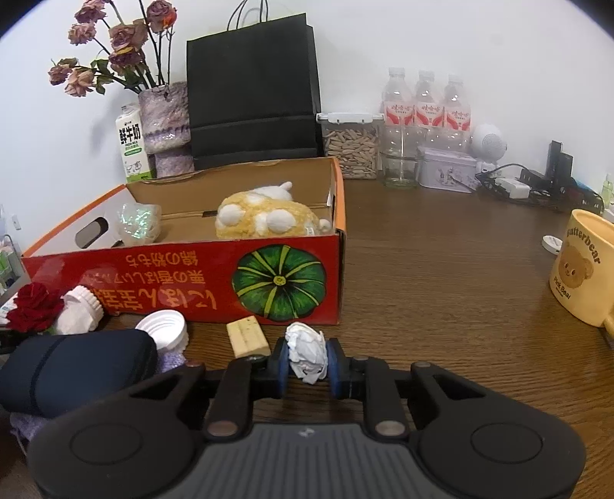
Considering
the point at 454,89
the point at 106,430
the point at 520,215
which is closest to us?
the point at 106,430

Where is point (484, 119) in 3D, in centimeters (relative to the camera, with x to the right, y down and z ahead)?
(38.0, -33.8, 45.7)

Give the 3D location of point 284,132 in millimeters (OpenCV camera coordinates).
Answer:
(-41, -258, 461)

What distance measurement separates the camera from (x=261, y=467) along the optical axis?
4.4 cm

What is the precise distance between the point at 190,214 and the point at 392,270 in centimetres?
29.8

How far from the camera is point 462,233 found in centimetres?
30.3

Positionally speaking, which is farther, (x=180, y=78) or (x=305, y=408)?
(x=180, y=78)

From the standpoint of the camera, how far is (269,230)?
0.242 metres

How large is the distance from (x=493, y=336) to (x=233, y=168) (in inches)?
13.61

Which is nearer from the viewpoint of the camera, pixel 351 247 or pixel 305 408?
pixel 305 408

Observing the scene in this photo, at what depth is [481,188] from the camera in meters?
0.455

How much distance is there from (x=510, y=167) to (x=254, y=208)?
1.898ft

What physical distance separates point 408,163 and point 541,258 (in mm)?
275

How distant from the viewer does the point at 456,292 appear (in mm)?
215

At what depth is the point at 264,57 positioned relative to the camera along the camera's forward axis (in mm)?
387

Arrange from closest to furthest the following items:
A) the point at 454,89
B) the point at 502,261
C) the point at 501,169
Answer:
the point at 502,261, the point at 454,89, the point at 501,169

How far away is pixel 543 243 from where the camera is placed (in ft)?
0.889

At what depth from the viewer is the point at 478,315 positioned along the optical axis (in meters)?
0.190

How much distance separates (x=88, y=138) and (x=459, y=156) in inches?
39.53

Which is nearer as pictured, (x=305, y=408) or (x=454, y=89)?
(x=305, y=408)

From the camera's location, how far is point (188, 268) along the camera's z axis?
0.559ft

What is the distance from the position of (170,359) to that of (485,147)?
60.3 cm

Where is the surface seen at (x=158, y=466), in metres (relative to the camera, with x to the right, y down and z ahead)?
(-0.028, 0.035, 0.039)
